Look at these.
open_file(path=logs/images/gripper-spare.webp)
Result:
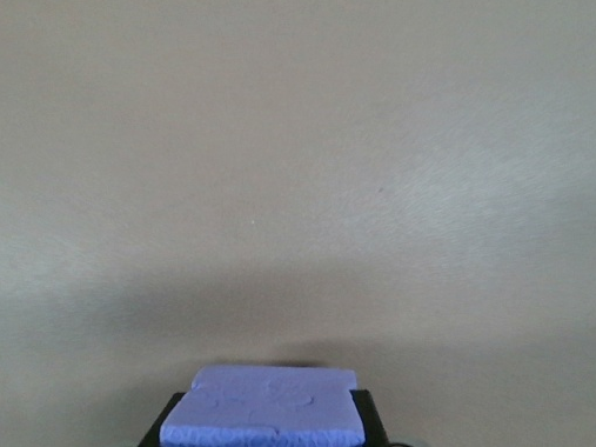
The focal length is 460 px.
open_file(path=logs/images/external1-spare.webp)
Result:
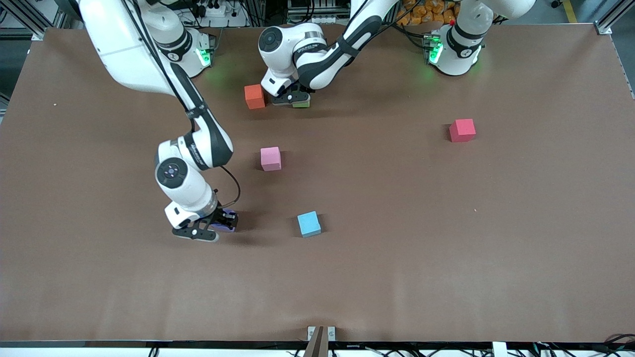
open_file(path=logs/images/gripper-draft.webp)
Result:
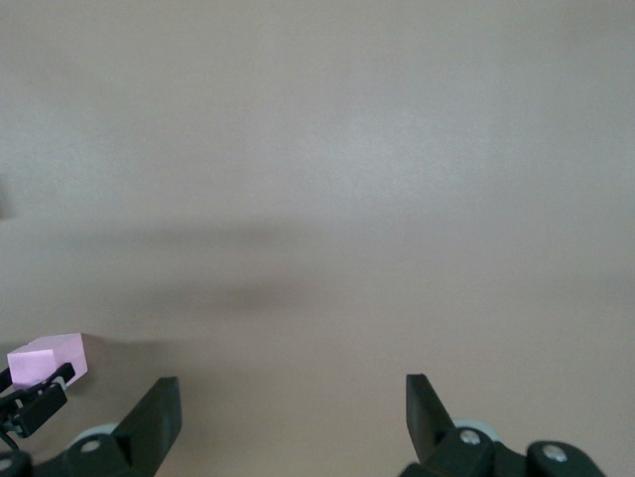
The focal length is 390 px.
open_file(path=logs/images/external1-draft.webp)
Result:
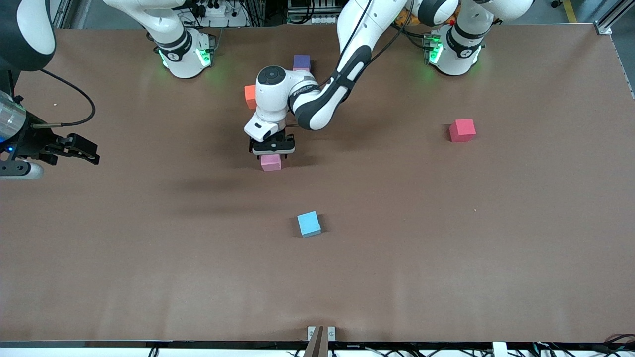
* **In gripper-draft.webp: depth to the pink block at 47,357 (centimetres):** 49.6
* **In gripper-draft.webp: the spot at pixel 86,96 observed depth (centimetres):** 51.0
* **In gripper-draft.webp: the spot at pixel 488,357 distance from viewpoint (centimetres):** 56.7
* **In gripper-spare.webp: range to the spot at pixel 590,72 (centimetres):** 20.5
